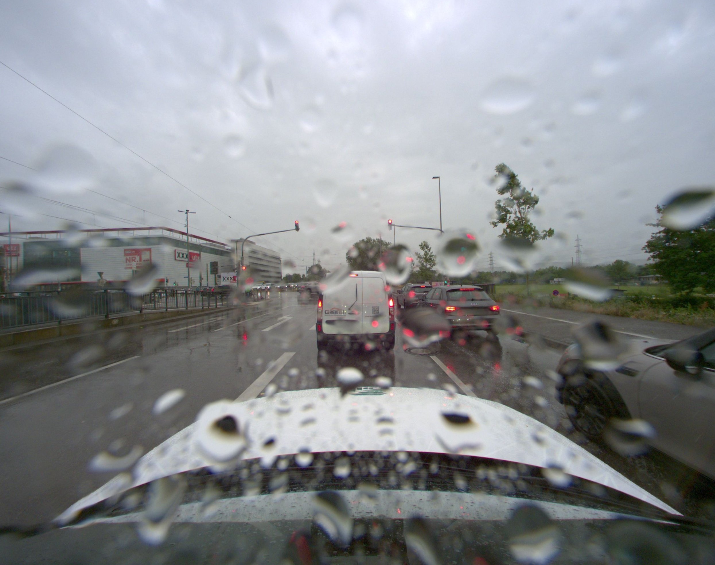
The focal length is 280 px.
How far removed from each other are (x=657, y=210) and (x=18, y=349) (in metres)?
47.9

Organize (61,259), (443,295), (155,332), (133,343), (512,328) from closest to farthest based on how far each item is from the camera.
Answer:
(443,295)
(512,328)
(133,343)
(155,332)
(61,259)

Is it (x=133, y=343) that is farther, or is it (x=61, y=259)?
(x=61, y=259)

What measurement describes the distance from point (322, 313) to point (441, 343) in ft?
10.9

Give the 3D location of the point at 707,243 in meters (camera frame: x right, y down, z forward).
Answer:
(33.81, -3.73, 26.56)

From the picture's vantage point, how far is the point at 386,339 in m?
5.85

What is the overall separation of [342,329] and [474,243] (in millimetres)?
19589

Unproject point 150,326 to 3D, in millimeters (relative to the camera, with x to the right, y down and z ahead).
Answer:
(-7673, 1622, 10400)

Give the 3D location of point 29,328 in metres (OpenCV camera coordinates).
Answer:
(-8.48, 1.18, 7.26)

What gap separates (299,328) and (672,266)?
4818 centimetres

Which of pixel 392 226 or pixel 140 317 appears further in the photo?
pixel 392 226

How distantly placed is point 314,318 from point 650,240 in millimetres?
45869

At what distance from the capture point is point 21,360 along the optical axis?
682 centimetres

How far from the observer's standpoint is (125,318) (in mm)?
9943

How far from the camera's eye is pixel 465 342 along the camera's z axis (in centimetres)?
718

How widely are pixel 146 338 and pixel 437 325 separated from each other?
1096cm

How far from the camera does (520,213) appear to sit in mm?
16481

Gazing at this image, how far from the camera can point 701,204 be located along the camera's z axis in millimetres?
28954

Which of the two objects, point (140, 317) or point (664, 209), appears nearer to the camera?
point (140, 317)

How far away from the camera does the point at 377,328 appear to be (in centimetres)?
586

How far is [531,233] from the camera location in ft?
52.5

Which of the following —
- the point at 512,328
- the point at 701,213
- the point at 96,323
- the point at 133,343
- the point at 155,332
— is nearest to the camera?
the point at 512,328

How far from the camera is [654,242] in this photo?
29743 millimetres
